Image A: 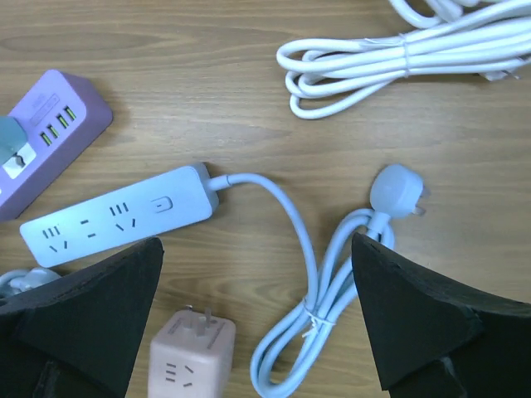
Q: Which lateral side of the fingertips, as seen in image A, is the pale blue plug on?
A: Right.
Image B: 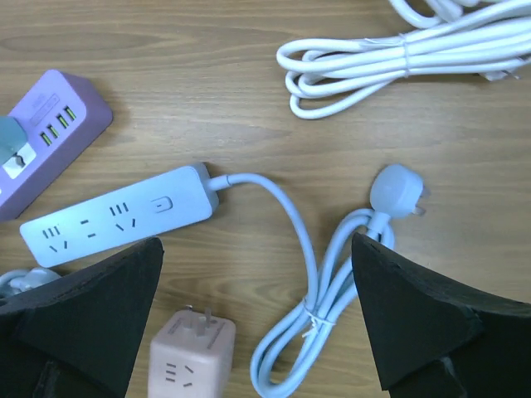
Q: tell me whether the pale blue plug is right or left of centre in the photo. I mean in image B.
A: Right.
